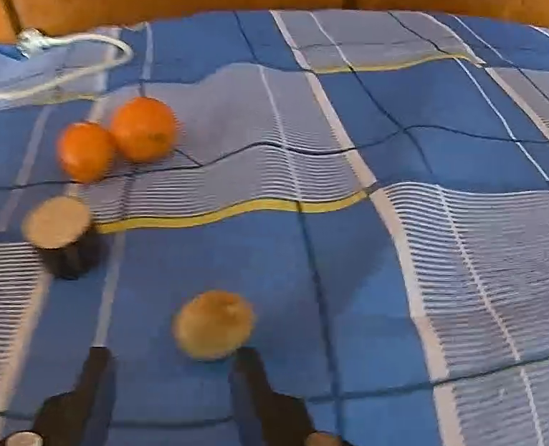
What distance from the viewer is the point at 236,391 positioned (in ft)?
0.341

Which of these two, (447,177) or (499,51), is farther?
(499,51)

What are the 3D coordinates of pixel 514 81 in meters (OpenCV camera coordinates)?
(0.222, -0.124, 0.339)

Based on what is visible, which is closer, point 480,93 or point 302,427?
point 302,427

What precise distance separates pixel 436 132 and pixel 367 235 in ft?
0.369

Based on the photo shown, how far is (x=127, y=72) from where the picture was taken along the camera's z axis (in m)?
0.344

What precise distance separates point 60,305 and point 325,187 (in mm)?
147

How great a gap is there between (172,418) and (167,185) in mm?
138

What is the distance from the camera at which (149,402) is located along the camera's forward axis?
0.147 metres

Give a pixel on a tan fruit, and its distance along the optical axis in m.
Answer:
(214, 326), 0.155 m

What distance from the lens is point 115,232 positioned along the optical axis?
0.216 meters

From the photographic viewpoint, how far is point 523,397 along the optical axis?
0.144 metres

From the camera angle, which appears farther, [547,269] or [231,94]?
[231,94]

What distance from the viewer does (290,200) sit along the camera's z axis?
23.0 cm

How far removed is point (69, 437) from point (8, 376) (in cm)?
10.8

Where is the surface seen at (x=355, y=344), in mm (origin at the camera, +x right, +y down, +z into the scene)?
(32, 46, 163)

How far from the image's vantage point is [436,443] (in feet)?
0.438

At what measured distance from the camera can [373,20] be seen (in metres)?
0.426
